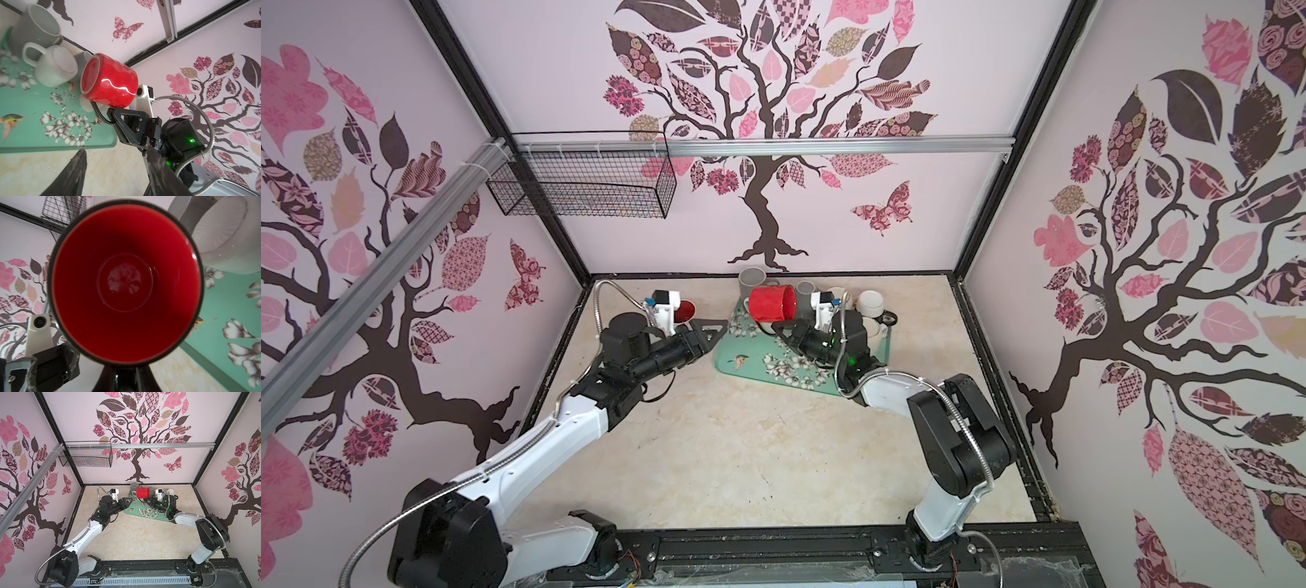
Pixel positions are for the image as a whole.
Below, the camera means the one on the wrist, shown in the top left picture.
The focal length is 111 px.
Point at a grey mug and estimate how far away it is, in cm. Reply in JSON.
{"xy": [36, 26], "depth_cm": 24.1}
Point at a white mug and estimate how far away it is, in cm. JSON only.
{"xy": [54, 69], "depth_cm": 27.9}
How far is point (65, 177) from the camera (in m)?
0.06
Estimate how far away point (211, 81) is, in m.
0.62
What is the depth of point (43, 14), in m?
0.26
